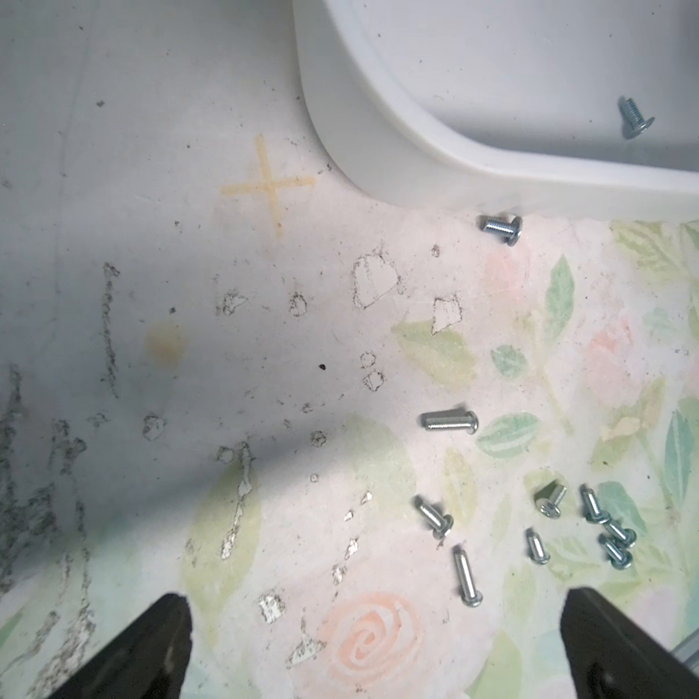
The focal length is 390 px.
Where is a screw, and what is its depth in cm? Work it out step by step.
Position in the image: (469, 595)
Endpoints: (453, 549), (475, 606)
Size in the image = √((475 − 453)² + (606 − 549)²) = 61 px
Actual size ≈ 3.0 cm
Depth = focal length × actual size ÷ size in the image = 390 × 3.0 ÷ 61 = 19.2 cm
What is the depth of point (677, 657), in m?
0.246
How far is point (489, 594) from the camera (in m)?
0.191
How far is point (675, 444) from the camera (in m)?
0.231
